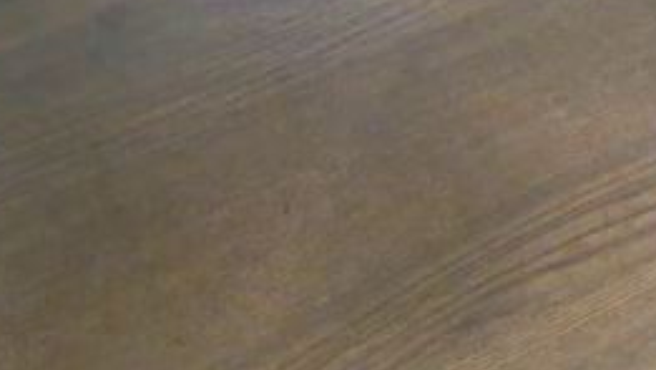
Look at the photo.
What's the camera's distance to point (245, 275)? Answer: about 406 mm
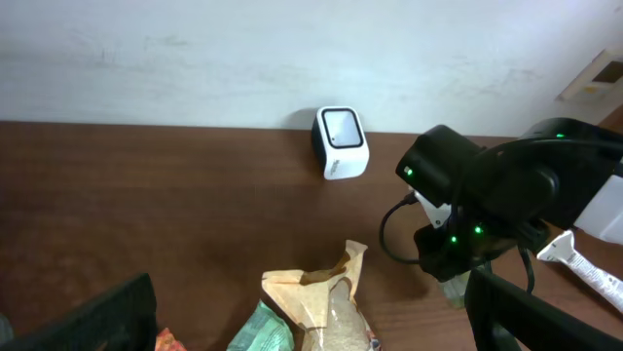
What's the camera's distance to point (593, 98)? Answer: about 790 mm
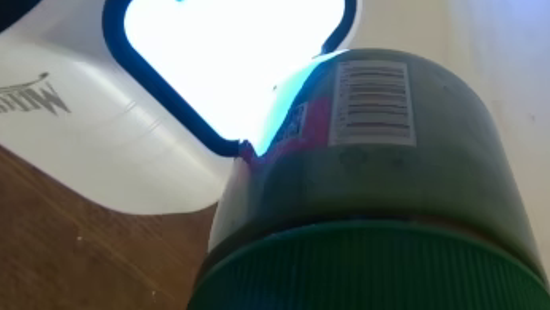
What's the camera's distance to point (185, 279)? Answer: about 269 mm
